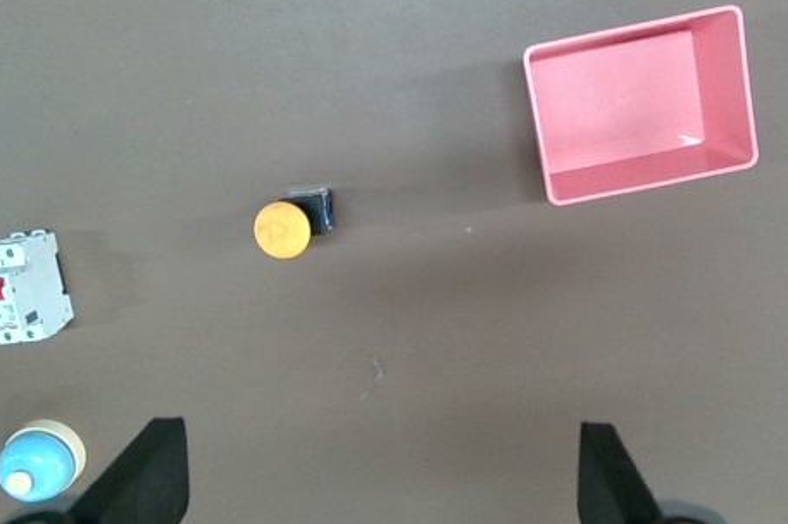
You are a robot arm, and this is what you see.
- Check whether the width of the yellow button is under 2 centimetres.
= no
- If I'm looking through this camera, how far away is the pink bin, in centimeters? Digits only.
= 51.0
